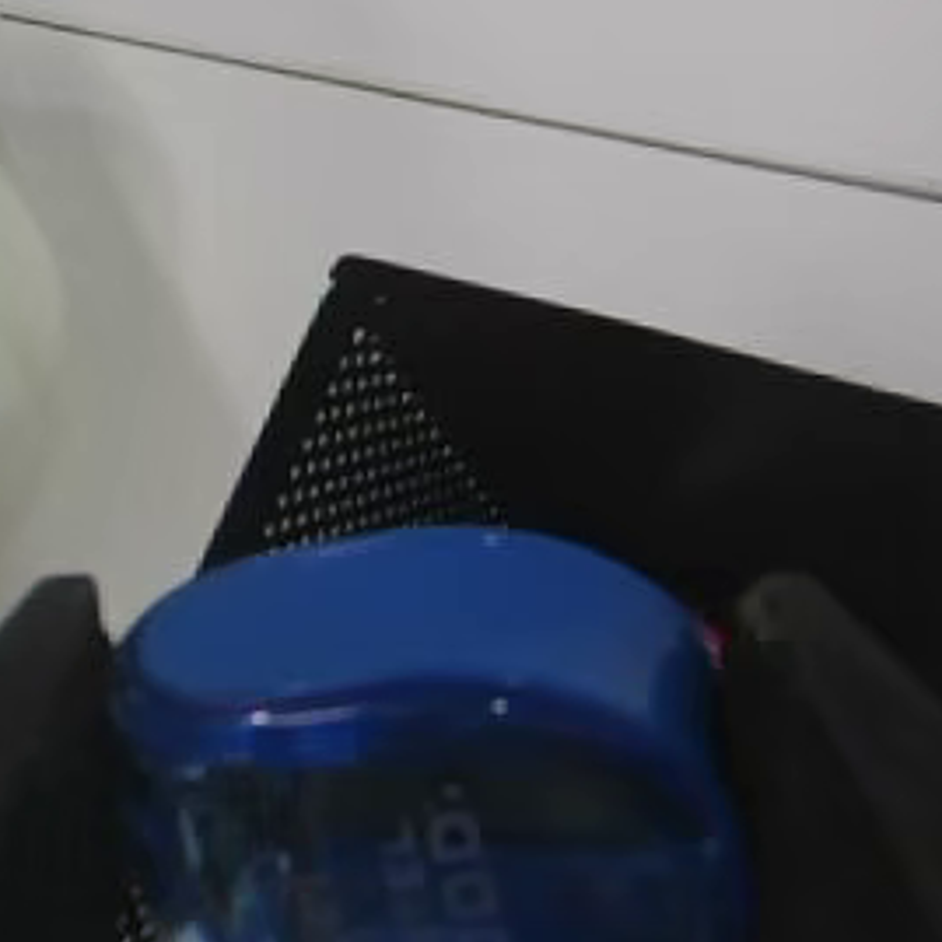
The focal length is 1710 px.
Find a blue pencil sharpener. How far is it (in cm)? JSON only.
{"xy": [435, 821], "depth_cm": 10.5}
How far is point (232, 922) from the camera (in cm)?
10.8
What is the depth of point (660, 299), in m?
0.29
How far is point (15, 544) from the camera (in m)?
0.30
